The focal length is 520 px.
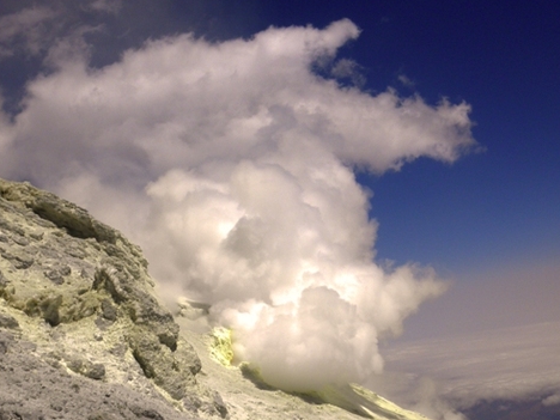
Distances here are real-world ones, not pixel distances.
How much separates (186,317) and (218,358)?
19.0 feet

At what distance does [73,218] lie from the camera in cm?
2289

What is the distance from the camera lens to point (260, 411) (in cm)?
1892

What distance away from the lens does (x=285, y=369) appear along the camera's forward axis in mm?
23204

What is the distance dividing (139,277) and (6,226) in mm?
6010

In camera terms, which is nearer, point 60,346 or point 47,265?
point 60,346

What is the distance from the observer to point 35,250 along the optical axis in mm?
19550

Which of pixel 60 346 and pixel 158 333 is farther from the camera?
pixel 158 333

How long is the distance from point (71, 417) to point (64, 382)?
5.58 feet

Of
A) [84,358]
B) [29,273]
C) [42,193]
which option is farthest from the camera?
[42,193]

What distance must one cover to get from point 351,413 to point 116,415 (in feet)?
47.6

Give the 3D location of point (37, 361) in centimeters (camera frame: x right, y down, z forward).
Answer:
(-600, 377, 1252)

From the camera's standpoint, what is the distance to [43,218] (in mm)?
22403

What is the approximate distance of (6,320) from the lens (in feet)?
45.5

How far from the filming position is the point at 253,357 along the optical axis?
81.8 feet

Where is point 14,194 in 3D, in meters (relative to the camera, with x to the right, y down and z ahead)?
(-11.41, -0.63, 22.31)

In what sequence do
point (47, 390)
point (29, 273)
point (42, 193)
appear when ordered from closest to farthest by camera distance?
point (47, 390), point (29, 273), point (42, 193)

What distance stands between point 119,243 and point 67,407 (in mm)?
14007

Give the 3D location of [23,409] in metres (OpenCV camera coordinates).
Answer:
(-5.00, 3.89, 9.77)

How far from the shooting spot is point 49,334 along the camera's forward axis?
47.7 feet

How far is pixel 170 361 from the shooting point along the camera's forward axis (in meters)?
17.0

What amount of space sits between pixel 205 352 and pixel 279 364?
388cm

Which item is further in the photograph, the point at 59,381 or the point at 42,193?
the point at 42,193
